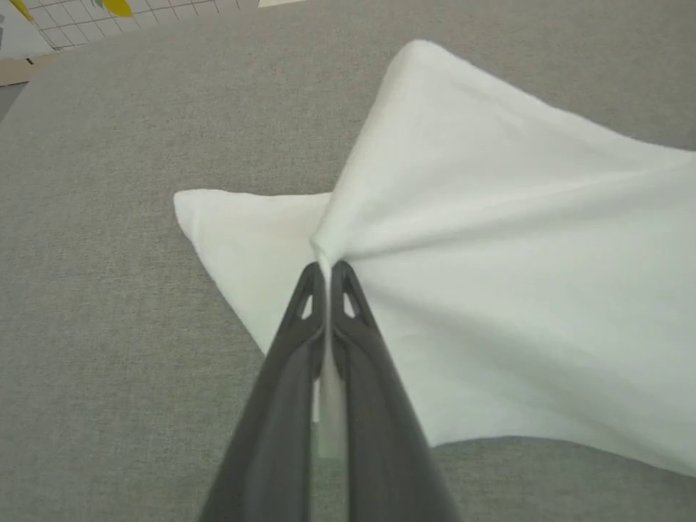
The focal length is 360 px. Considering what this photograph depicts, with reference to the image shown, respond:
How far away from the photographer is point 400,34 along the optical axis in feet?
0.871

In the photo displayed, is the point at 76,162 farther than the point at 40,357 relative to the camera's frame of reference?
Yes

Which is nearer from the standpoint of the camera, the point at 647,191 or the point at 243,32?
the point at 647,191

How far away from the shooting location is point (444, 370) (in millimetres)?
154

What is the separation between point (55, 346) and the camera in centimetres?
18.7

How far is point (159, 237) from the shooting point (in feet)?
0.677

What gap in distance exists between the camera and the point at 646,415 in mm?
140

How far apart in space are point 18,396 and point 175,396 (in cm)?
10.0

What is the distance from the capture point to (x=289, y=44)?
278mm

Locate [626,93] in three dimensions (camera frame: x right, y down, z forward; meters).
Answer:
(0.164, -0.099, 0.214)

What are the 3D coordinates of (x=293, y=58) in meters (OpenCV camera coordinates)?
(-0.042, -0.158, 0.267)

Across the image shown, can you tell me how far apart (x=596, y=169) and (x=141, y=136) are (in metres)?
0.287

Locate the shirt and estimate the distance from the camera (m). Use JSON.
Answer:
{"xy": [542, 290], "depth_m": 0.156}

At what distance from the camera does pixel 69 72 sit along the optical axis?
317 millimetres

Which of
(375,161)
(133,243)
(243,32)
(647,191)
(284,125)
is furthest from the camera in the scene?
(243,32)

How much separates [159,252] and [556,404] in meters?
0.212

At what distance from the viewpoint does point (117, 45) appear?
32.5cm

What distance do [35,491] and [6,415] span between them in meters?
0.047
